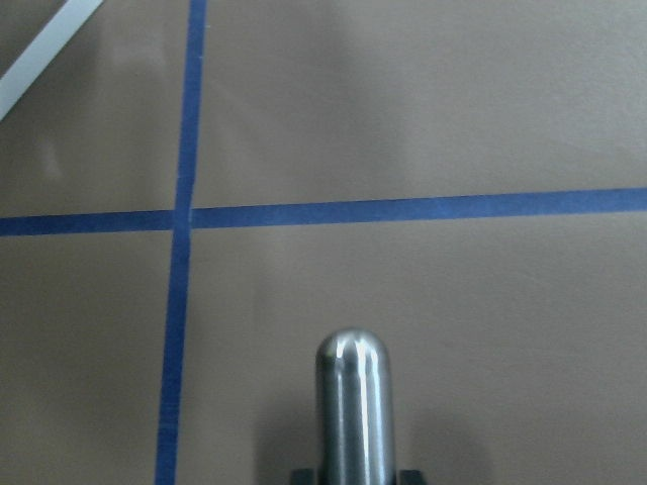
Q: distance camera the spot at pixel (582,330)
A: 7.2 inches
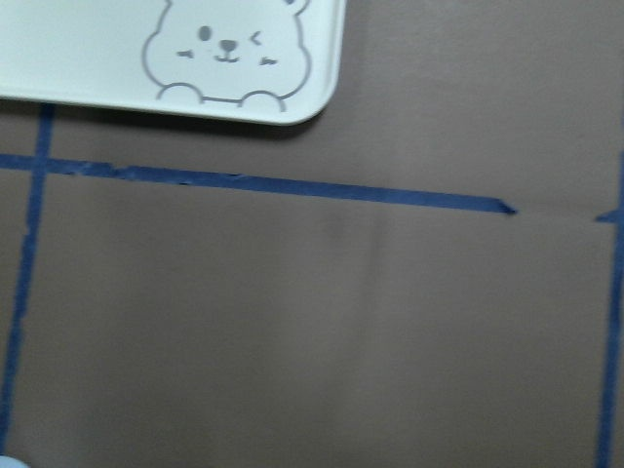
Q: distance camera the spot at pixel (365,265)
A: 11.9 inches
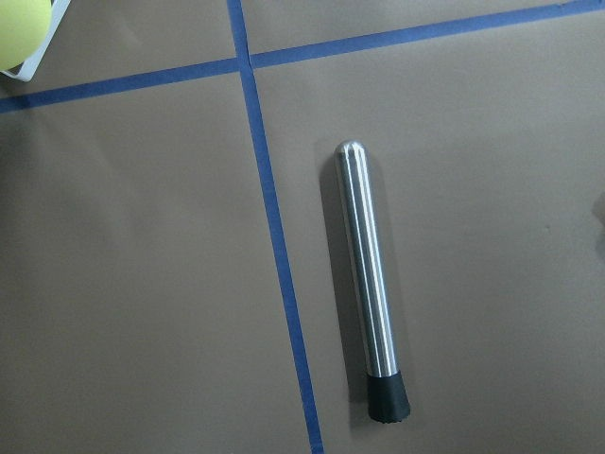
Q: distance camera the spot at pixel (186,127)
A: 12.5 inches
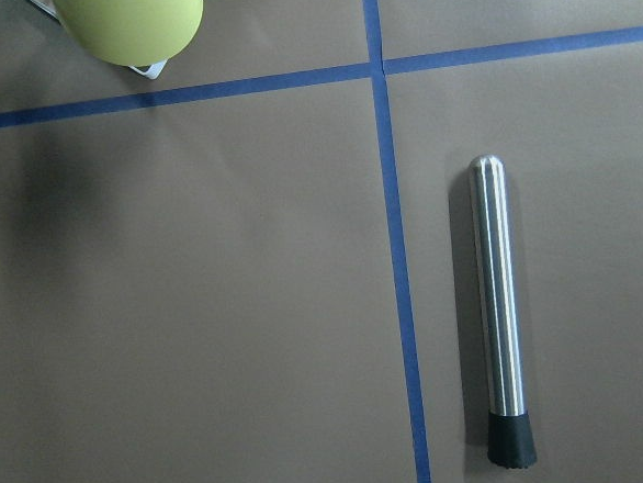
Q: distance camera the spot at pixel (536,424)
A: 14.0 inches
